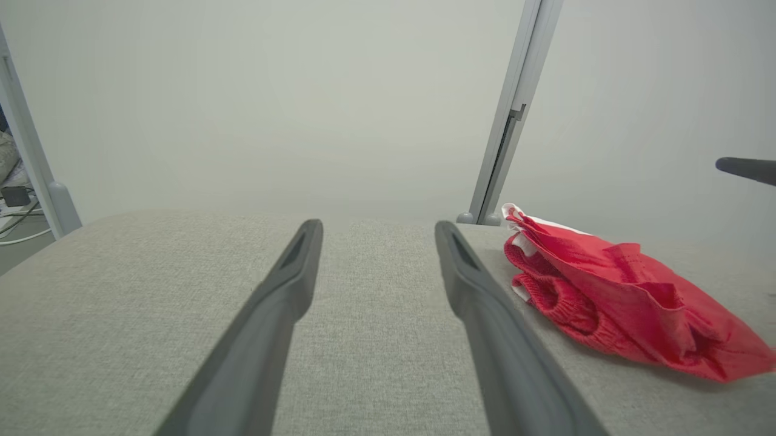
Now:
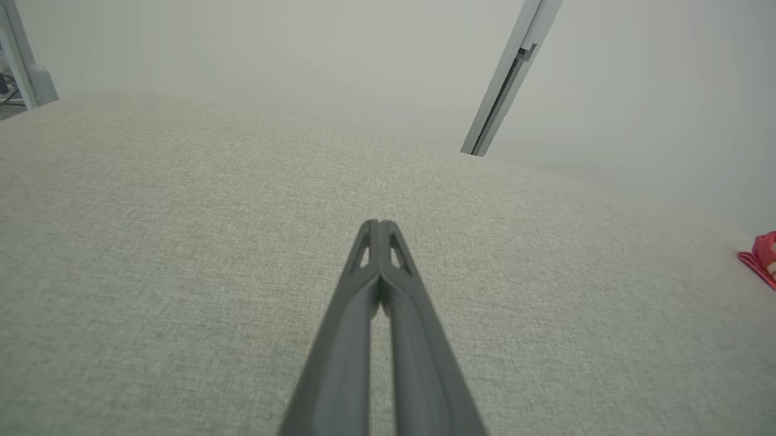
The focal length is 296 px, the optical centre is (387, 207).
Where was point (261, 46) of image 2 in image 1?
[265, 142]
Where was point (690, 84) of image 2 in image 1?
[687, 116]
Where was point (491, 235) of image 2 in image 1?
hidden
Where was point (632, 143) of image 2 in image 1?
[642, 180]
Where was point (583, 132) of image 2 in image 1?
[589, 177]
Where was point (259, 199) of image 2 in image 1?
hidden
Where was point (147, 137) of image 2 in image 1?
[159, 274]
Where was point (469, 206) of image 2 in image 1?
hidden
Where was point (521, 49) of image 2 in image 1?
[512, 111]
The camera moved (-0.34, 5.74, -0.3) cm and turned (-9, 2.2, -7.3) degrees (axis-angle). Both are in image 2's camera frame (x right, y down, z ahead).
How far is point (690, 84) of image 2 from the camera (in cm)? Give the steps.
Match in image 1: (687, 116)
Lens distortion: too large to triangulate
Estimated depth ≈ 61.8 cm
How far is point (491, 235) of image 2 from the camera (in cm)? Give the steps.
Match in image 1: hidden, so can't triangulate
Estimated depth ≈ 25.9 cm
